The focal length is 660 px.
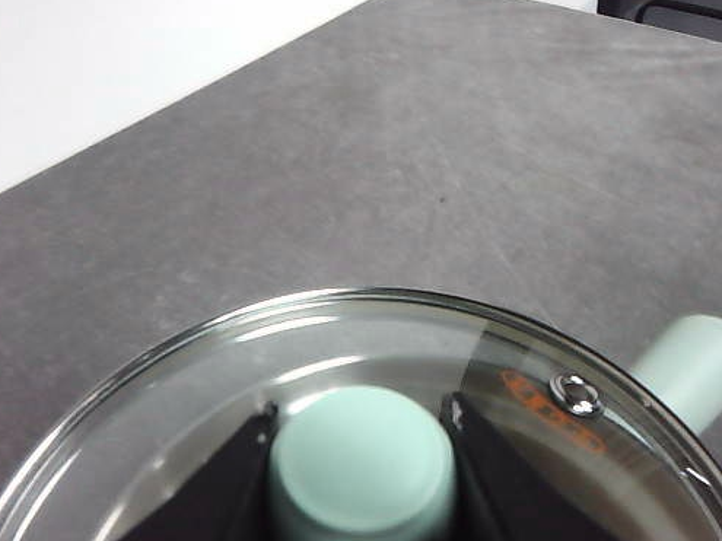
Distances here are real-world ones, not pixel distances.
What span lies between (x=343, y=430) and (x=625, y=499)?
8.1 cm

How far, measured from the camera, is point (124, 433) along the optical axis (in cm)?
15.6

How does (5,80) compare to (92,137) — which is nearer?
(5,80)

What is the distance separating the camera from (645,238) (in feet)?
1.49

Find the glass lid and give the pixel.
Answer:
(549, 416)

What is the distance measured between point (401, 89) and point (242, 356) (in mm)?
499

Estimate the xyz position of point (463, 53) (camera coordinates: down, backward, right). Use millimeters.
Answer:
(-223, -677, 105)

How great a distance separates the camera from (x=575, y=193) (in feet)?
1.63

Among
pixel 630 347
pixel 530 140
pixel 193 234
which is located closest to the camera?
pixel 630 347

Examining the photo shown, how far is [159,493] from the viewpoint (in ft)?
0.29

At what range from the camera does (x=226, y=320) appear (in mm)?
176

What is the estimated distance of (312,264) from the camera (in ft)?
1.48

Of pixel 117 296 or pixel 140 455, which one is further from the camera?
pixel 117 296

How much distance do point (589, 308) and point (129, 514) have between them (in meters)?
0.37

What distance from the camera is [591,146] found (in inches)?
21.30

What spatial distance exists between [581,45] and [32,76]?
1.679 ft

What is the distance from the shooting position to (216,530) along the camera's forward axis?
86 millimetres

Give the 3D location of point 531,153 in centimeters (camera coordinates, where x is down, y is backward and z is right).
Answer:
(-9.5, -53.8, 13.9)
